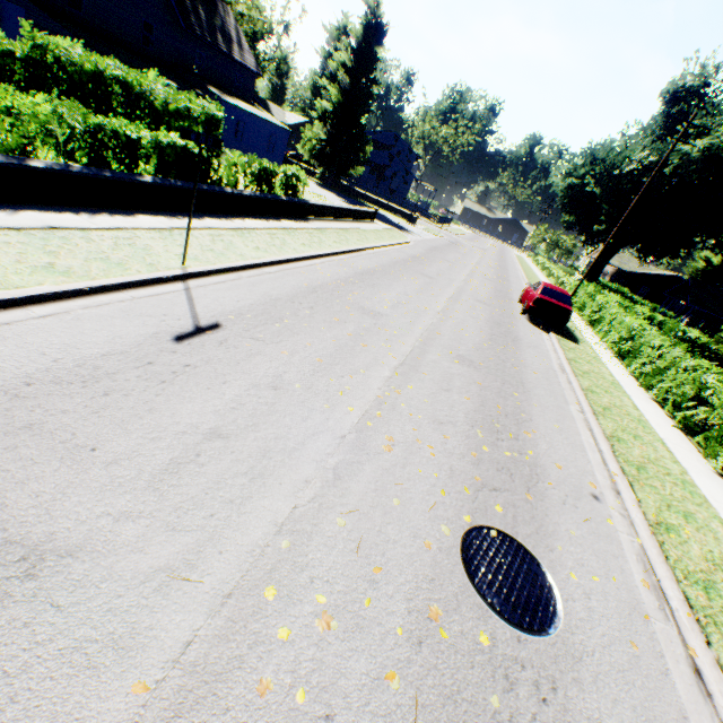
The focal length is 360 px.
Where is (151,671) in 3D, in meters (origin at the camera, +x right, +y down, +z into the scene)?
(-1.28, 1.90, 2.21)

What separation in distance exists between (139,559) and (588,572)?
15.7 feet

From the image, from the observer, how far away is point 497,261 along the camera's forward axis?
3800 centimetres

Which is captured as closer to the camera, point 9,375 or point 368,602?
point 368,602

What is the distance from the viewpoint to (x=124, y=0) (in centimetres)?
2369

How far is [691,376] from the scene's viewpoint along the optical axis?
11.6 metres

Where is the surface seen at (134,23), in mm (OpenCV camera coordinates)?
(-15537, -23208, 24797)

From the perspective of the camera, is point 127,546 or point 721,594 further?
point 721,594

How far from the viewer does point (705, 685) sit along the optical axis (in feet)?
11.8

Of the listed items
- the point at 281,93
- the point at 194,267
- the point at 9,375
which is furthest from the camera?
the point at 281,93

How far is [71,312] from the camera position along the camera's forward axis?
192 inches

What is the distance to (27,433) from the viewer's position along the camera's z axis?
3.21 m

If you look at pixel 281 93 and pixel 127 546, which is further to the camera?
pixel 281 93

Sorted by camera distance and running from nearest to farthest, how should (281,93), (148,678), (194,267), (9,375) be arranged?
(148,678)
(9,375)
(194,267)
(281,93)

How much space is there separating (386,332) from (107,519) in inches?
258

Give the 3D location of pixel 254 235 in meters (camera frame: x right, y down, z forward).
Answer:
(-3.27, -3.86, 11.09)

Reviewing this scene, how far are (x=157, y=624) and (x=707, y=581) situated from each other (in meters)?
6.61

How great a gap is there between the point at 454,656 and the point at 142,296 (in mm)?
6284

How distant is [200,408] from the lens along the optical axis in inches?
167

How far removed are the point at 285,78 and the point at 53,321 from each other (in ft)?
306

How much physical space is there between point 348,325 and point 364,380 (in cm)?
213

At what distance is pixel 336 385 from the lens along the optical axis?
575 cm

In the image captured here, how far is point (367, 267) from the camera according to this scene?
13.6m
